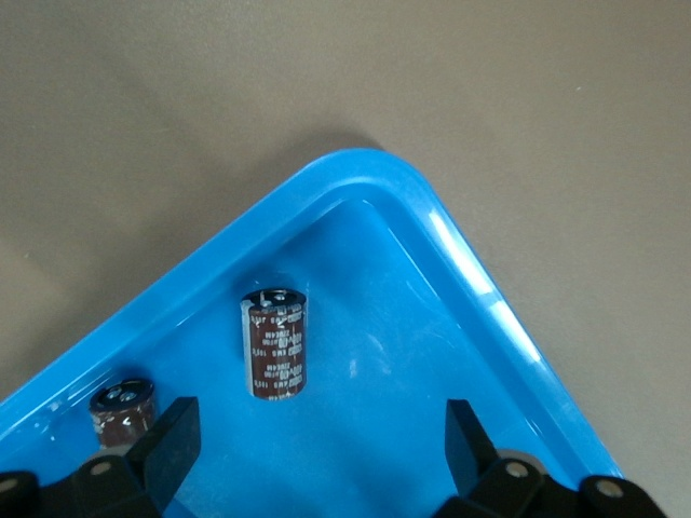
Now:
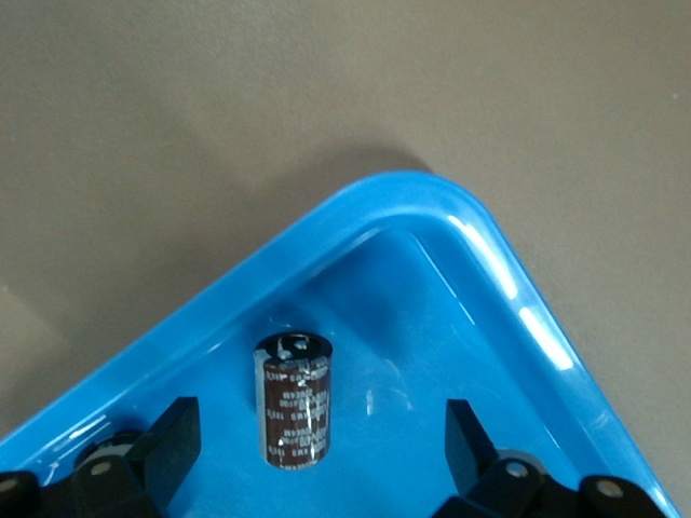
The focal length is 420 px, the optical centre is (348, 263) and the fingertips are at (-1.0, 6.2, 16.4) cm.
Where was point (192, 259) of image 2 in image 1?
[186, 227]
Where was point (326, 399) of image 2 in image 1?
[301, 339]
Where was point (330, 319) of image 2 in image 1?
[304, 277]
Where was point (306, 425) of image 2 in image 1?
[285, 361]
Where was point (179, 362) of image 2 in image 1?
[174, 314]
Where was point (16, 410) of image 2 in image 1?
[31, 364]
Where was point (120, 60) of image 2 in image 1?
[124, 61]
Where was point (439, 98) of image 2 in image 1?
[389, 91]
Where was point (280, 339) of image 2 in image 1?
[262, 292]
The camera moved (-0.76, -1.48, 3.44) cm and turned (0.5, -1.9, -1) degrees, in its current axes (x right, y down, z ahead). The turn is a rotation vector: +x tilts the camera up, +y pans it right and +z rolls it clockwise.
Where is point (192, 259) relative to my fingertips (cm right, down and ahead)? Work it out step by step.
In image 1: (186, 227)
Lens distortion: small
Without the rotation = (186, 227) rotated by (-0.5, 1.9, 1) degrees = (203, 228)
Parallax in y = 228 − 259 = -31 px
Pixels from centre = 228 − 263 = -35 px
Depth = (focal length × move down − pixels from centre × move ahead) / parallax = (420 × (-1.48) − (-35) × 3.44) / (-31) = (-621.6 − (-120.4)) / (-31) = -501.2 / (-31) = 16.2 cm
Right of the camera = (x − centre x) × depth / focal length = (192 − 348) × 16.2 / 420 = -6.0 cm
Down from the camera = (y − centre y) × depth / focal length = (259 − 263) × 16.2 / 420 = -0.2 cm
From the fingertips = (right, down, depth) − fingertips = (-6.0, -0.2, 16.2) − (-1.0, 6.2, 16.4) = (-5.0, -6.4, -0.2) cm
Between the fingers? no
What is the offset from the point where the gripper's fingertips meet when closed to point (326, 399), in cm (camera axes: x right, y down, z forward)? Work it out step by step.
In image 1: (301, 339)
Lens distortion: small
Without the rotation = (301, 339) rotated by (-0.5, 1.9, 1) degrees = (314, 342)
Parallax in y = 342 − 399 = -57 px
Pixels from centre = 342 − 263 = 79 px
Depth = (focal length × move down − pixels from centre × move ahead) / parallax = (420 × (-1.48) − 79 × 3.44) / (-57) = (-621.6 − 271.76) / (-57) = -893.36 / (-57) = 15.7 cm
Right of the camera = (x − centre x) × depth / focal length = (326 − 348) × 15.7 / 420 = -0.8 cm
Down from the camera = (y − centre y) × depth / focal length = (399 − 263) × 15.7 / 420 = 5.1 cm
From the fingertips = (right, down, depth) − fingertips = (-0.8, 5.1, 15.7) − (-1.0, 6.2, 16.4) = (0.2, -1.1, -0.7) cm
Between the fingers? maybe
